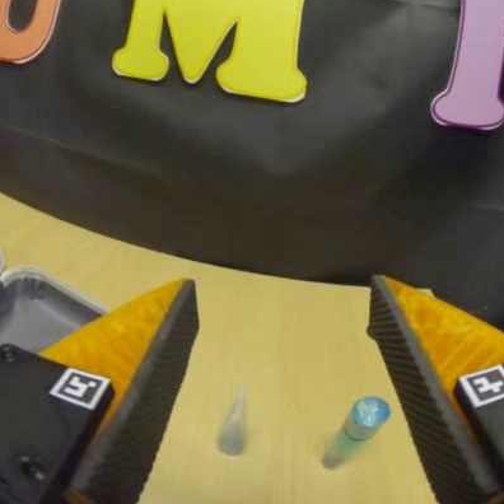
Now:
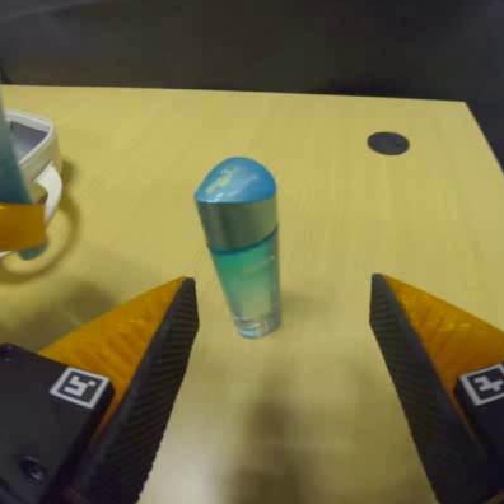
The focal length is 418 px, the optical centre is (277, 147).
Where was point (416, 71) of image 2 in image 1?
[406, 276]
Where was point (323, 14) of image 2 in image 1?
[341, 223]
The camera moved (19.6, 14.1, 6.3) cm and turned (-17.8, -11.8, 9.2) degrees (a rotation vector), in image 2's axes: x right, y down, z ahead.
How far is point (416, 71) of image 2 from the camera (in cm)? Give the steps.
Match in image 1: (406, 276)
Lens distortion: too large to triangulate
Estimated depth ≈ 66.9 cm
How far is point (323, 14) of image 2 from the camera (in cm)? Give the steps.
Match in image 1: (341, 223)
Lens distortion: too large to triangulate
Estimated depth ≈ 64.4 cm
